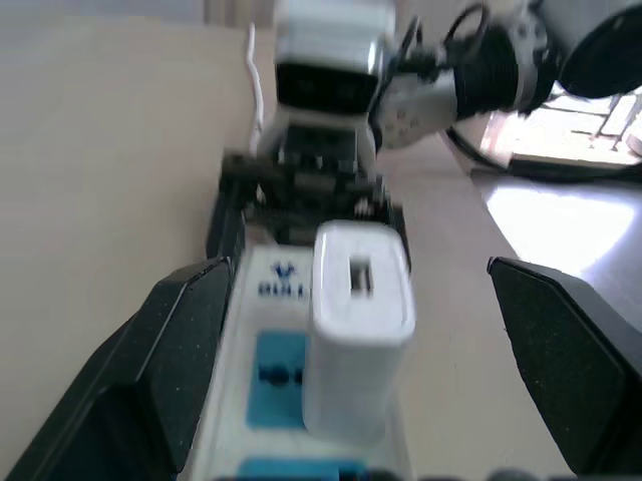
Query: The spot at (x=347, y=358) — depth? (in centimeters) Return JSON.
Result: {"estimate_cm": 10.3}
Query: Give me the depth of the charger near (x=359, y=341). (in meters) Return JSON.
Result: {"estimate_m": 0.099}
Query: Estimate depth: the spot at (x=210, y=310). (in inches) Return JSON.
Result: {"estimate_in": 3.5}
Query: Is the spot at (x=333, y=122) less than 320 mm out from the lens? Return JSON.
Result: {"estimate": true}
